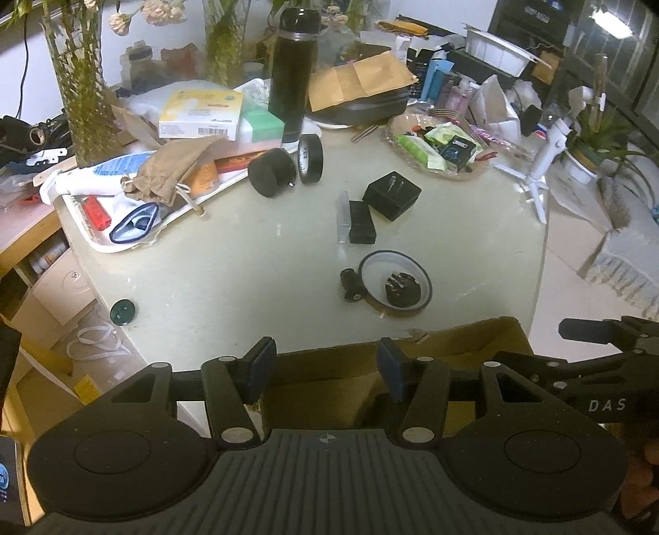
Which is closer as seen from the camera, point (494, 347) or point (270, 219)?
point (494, 347)

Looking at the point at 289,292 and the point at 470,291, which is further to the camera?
the point at 470,291

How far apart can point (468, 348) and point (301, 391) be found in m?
0.170

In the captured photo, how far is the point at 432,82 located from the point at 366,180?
48.4cm

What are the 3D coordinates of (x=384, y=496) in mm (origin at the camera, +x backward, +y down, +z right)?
(-43, 39, 10)

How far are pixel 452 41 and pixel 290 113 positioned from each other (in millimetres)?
803

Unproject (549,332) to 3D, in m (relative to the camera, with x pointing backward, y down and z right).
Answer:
(-0.921, 0.223, 0.845)

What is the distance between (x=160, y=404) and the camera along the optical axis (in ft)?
0.222

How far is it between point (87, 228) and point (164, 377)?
0.333 metres

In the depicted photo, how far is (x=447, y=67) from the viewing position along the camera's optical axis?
2.113 ft

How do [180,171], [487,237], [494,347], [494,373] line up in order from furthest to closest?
1. [487,237]
2. [180,171]
3. [494,347]
4. [494,373]

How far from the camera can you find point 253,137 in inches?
16.40

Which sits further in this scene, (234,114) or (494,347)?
(234,114)

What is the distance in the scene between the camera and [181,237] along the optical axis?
0.342 metres

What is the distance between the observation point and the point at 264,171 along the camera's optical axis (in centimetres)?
37.2

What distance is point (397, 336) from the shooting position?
31.1 cm

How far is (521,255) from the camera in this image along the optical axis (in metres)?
0.433

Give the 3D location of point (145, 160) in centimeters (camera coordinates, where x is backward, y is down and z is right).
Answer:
(-31.5, -14.2, -22.6)

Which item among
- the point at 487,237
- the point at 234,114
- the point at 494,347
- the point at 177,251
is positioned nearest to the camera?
the point at 494,347

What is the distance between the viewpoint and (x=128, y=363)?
0.630 meters

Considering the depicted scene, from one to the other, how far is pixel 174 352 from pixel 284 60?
42.7 cm

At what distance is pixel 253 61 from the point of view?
811 mm

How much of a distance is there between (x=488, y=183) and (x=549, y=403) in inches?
23.74
